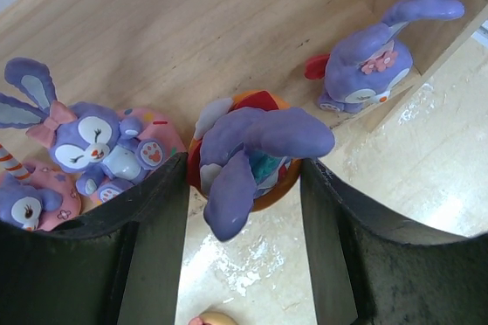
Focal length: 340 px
<question>Please report the left/right offset of the pink bow @ (43, 133) from the gripper. Answer in millimetres. Return JSON. Use signs: + is right.</question>
<answer>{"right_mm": -92}</answer>
<question>What's the horizontal offset of the cropped bunny @ (16, 203) from the tool tip in this view? Answer in millimetres. Return JSON. Count right as positive.</question>
<answer>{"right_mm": -109}</answer>
<question>The gripper tips — how far from the small bunny @ (85, 136)? Answer in millimetres. Return JSON.</question>
<answer>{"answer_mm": 77}</answer>
<question>How much further along its pointing direction must the tool tip go to reach the level of the pink bow @ (43, 133)? Answer in millimetres. Return JSON.</question>
<answer>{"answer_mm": 13}</answer>
